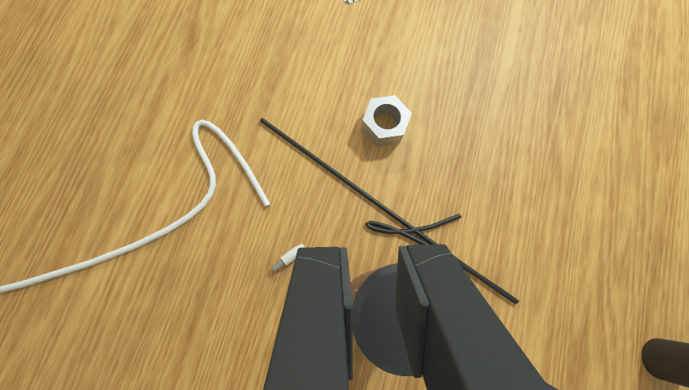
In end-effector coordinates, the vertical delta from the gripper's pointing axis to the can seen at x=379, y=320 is 69 millimetres down.
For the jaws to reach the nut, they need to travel 48 millimetres to the right, 2 millimetres up and 266 millimetres forward.
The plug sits 225 millimetres from the gripper's fingertips.
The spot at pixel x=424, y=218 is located 245 millimetres from the end effector's fingertips.
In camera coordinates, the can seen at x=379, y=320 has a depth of 176 millimetres.
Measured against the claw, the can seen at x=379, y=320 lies right.
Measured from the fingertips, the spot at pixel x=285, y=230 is 237 millimetres away.
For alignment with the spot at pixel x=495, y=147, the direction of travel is right.
